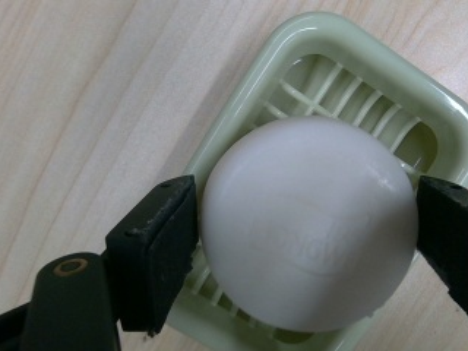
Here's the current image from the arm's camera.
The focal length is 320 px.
### Suppose the picture is shown in a mirror. Does the green soap dish at (326, 72) then appear on the right?
no

### In standard image coordinates, is the x value of the white soap bar greater than half the image width?
yes

### If you stood behind the camera looking the way it points, which hand would be on the side of the white soap bar: right or left?
right

